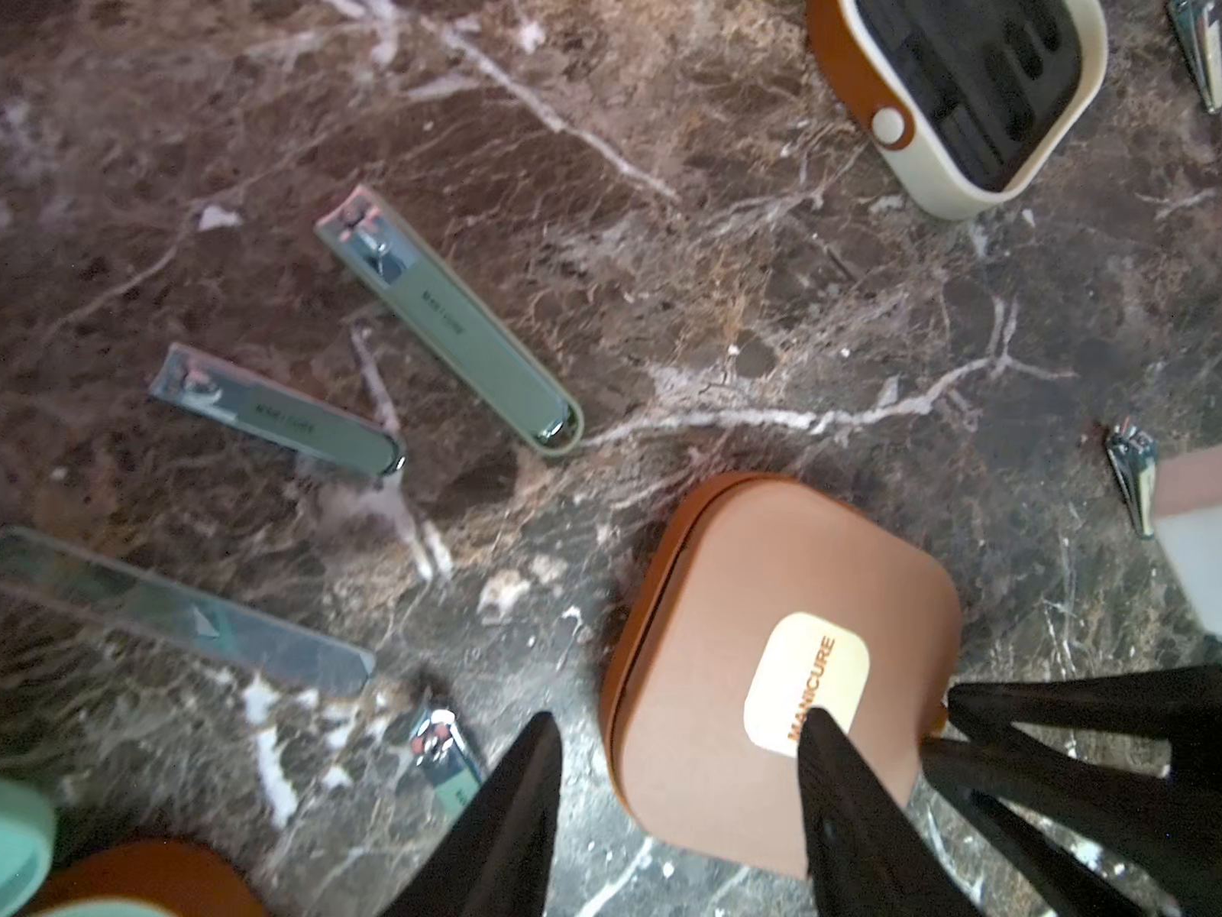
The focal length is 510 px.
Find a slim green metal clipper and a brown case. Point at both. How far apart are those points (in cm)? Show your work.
Slim green metal clipper: at (366, 234), depth ≈ 13.4 cm
Brown case: at (778, 581), depth ≈ 15.7 cm
Gap in the image plane ≈ 14.4 cm
Depth gap = 15.7 - 13.4 = 2.3 cm
Total distance = √(gap in the image plane² + depth gap²) = √(14.4² + 2.3²) = 14.6 cm
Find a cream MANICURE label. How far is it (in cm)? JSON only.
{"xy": [814, 657], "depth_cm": 16.1}
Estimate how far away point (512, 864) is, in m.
0.069
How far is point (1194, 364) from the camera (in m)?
0.259
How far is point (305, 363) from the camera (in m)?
0.143
